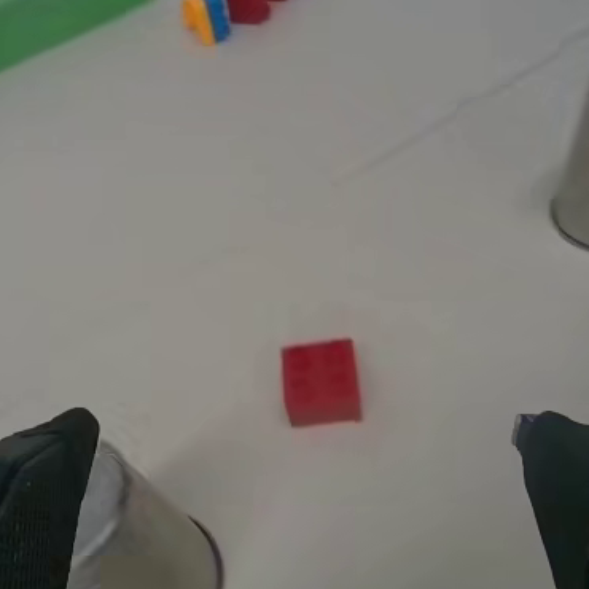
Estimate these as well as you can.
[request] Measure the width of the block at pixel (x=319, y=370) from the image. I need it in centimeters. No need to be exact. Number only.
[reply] 3
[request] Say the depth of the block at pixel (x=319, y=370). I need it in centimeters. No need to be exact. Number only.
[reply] 26
